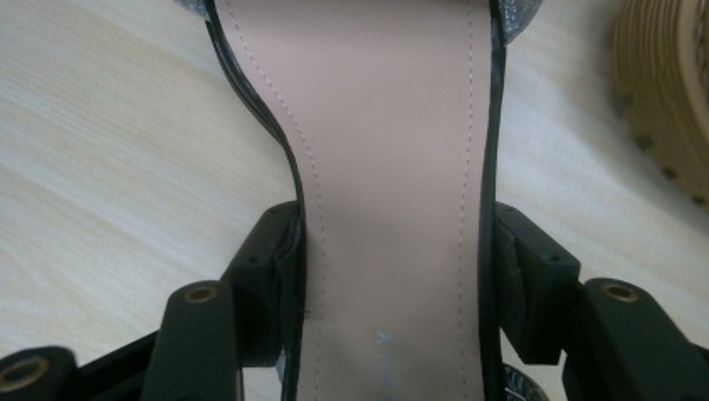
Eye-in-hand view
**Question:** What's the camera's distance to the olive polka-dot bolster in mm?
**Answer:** Not visible

**Question:** Quick one: point [63, 84] or point [518, 15], which is farther out from the camera?
**Answer:** Point [63, 84]

**Question:** Please determine how far apart point [444, 135] and point [321, 369] are. [mm]
**Answer:** 62 mm

**Question:** Roughly how far is point [474, 163] from the beige insole at [393, 168] in the actual scene in mm?
**Answer:** 18 mm

